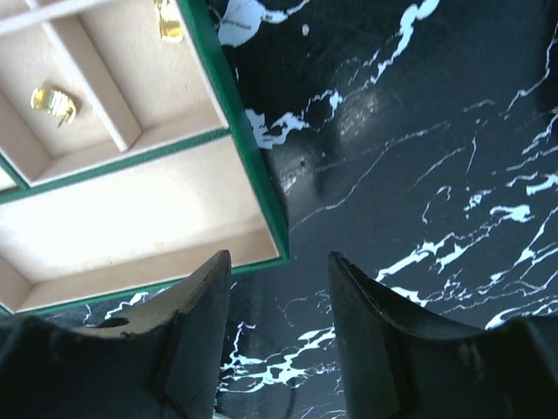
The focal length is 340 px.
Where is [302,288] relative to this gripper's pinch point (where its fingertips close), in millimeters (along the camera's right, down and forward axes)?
(14, 25, 55)

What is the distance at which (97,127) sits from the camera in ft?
0.45

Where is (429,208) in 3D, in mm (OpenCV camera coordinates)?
(73, -2, 169)

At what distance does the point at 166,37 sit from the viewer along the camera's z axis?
114mm

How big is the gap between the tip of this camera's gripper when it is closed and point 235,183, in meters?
0.04

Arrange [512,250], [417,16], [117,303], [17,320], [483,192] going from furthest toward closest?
1. [117,303]
2. [512,250]
3. [483,192]
4. [417,16]
5. [17,320]

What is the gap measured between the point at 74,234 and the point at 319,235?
124 millimetres

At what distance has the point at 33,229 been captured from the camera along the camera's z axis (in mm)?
168

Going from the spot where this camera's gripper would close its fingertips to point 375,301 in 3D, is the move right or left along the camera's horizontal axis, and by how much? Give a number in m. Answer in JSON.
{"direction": "right", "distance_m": 0.026}

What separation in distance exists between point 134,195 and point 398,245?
13.6 centimetres

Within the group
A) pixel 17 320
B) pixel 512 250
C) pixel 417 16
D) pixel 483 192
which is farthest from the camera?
pixel 512 250

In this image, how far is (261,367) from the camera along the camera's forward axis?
10.18 inches

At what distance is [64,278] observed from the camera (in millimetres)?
188

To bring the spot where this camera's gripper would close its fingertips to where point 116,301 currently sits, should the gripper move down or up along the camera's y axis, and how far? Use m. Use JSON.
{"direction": "down", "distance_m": 0.035}

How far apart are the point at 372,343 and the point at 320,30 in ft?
0.34

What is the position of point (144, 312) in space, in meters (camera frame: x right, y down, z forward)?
(-0.033, 0.024, 0.082)

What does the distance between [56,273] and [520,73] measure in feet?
0.79

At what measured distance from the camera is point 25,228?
0.17 m

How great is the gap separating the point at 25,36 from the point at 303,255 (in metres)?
0.15

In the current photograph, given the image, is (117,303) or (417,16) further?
(117,303)

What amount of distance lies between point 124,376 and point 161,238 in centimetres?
12.9

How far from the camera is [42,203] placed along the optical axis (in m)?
0.16

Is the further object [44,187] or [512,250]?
[512,250]

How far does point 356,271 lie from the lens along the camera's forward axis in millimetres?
117

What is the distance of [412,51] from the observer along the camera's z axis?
125 millimetres

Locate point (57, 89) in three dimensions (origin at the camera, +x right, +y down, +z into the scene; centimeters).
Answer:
(-8.4, -4.6, 12.6)

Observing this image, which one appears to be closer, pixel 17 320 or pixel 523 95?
pixel 17 320
